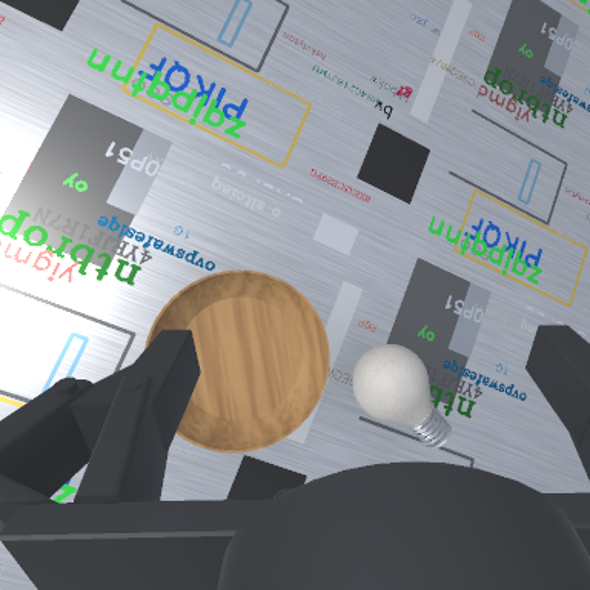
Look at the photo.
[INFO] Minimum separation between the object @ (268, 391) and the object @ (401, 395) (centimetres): 1.3
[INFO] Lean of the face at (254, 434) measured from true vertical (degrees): 44
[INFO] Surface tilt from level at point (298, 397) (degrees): 41
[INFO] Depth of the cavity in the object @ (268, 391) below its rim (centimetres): 1.2
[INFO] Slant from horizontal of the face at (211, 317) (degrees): 0
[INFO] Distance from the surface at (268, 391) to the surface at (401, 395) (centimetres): 6.6
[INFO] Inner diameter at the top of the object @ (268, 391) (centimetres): 8.2
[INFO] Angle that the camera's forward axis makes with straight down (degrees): 9
